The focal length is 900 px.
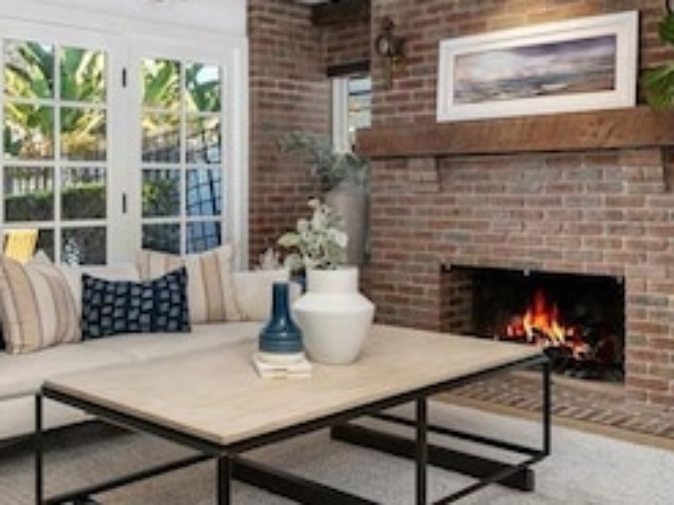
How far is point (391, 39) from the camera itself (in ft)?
18.8

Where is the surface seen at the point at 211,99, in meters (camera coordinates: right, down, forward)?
(-0.83, -0.98, 5.86)

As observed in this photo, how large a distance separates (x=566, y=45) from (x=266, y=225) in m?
2.19

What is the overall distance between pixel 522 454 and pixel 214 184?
9.62ft

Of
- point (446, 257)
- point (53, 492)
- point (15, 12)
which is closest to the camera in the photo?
point (53, 492)

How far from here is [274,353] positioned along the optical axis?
9.89 feet

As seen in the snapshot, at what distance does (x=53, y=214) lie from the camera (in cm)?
485

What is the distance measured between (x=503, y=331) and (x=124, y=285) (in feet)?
8.52

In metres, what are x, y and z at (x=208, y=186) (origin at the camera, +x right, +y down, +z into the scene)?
(-0.85, -0.42, 5.88)

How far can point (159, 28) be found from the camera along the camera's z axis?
17.8 feet

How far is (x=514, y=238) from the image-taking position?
535 centimetres

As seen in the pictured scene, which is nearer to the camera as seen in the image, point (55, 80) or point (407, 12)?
point (55, 80)

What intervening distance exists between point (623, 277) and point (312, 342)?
2355mm

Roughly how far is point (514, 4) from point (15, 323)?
324cm

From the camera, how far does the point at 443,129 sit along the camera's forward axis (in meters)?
5.44

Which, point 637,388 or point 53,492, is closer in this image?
point 53,492

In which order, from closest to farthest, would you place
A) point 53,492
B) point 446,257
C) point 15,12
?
point 53,492 → point 15,12 → point 446,257

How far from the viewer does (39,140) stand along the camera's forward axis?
477cm

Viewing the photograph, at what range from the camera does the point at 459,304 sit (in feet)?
18.9

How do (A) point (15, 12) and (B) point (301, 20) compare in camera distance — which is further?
(B) point (301, 20)

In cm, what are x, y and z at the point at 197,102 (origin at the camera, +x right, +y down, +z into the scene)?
(-90, -95, 577)

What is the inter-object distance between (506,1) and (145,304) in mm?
2669

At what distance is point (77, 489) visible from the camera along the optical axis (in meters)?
3.18
